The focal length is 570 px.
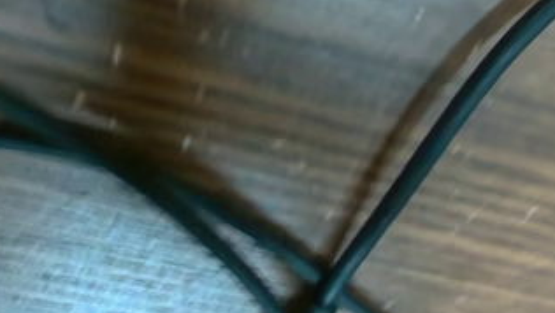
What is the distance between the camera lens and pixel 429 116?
11.2cm

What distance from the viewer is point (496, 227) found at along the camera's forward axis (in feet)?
0.397

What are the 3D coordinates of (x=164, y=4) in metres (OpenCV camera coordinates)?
(-0.019, -0.026, 0.100)

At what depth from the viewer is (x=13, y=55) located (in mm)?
99

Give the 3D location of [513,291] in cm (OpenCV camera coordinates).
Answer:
(5.4, 3.1, 12.7)

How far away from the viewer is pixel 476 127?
113mm

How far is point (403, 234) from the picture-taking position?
4.69 inches

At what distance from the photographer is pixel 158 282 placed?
116 millimetres

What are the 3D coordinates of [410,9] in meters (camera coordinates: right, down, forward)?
(0.024, -0.026, 0.105)

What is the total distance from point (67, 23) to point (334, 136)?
51 mm

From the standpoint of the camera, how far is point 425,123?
0.367ft

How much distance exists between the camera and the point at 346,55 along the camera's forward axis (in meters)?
0.106

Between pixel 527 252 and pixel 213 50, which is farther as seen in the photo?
pixel 527 252

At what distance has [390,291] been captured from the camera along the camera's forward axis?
12.3cm

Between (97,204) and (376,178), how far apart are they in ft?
0.180

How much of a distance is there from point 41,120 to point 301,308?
2.53 inches

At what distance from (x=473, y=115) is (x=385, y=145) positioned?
0.060 ft

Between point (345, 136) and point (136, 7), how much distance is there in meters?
0.044
